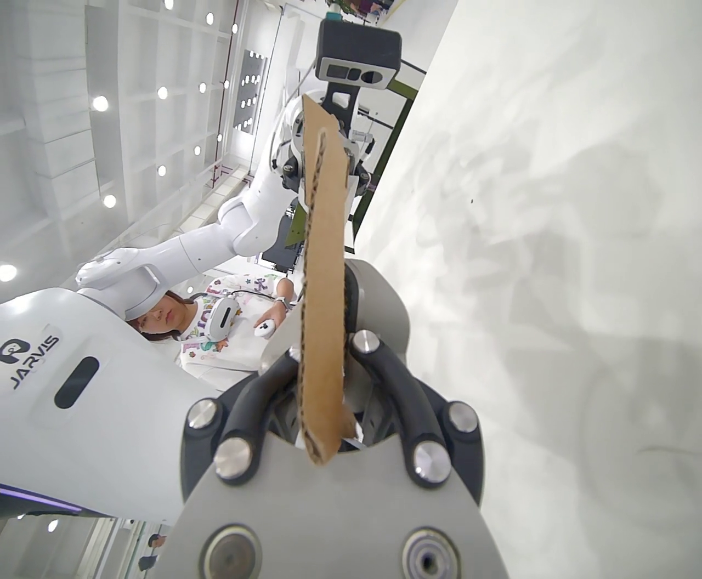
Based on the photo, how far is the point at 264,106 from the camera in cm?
564.4

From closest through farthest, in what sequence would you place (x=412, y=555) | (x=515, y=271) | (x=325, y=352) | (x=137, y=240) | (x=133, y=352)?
(x=412, y=555) → (x=325, y=352) → (x=515, y=271) → (x=133, y=352) → (x=137, y=240)

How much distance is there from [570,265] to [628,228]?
0.039 meters

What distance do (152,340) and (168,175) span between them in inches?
222.12

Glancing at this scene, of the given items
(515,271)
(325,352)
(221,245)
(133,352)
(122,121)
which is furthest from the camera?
(122,121)

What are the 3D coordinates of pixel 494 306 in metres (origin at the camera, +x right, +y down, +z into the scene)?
(0.132, 0.030, 0.229)

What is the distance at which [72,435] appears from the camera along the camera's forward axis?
27.8 centimetres

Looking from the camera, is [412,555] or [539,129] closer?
[412,555]

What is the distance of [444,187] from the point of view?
359mm

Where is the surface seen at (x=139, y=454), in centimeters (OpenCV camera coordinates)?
(-27.7, 24.4, 32.6)

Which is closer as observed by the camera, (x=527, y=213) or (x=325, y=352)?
(x=325, y=352)

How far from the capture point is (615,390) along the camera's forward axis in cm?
12.9

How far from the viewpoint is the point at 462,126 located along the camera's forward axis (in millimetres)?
347

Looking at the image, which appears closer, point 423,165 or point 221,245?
point 423,165

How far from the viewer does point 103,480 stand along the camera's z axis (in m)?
0.291

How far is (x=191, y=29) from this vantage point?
428.4 cm

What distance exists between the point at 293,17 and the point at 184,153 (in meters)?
3.357

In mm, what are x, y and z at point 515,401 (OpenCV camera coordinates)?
(125, 95, 186)

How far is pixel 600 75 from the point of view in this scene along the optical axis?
0.175 m

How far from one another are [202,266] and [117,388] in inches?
10.87

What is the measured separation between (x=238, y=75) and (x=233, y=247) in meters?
6.754

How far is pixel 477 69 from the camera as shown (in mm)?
337

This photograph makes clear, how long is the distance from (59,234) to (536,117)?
567.8 cm
